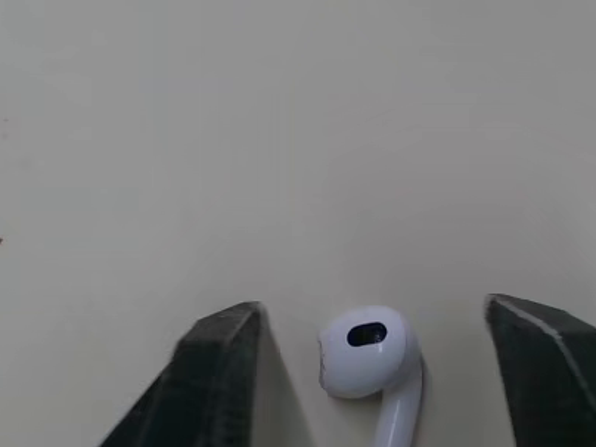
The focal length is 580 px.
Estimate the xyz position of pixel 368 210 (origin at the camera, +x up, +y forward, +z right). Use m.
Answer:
(0.003, 0.121, 0.015)

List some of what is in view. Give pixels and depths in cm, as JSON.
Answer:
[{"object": "loose earbud", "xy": [371, 354], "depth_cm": 10.5}]

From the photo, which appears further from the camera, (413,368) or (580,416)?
(413,368)

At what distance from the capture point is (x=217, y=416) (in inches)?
2.66

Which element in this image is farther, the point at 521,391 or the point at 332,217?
the point at 332,217

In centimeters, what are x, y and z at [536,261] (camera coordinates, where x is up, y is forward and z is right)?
(-0.8, 11.9, 5.1)

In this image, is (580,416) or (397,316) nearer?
(580,416)

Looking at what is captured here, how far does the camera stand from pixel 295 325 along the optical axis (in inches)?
4.41

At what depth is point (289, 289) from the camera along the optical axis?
11.4 centimetres

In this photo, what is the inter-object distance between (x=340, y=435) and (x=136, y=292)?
0.05m

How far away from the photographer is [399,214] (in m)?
0.12

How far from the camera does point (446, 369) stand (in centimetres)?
10.9

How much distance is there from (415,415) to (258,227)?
1.90 inches

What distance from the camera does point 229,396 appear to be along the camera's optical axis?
0.07 m

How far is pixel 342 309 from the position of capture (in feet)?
0.37

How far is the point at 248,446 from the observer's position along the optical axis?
88 millimetres

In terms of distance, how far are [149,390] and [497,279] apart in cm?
7.5

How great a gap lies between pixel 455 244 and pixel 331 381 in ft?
0.13
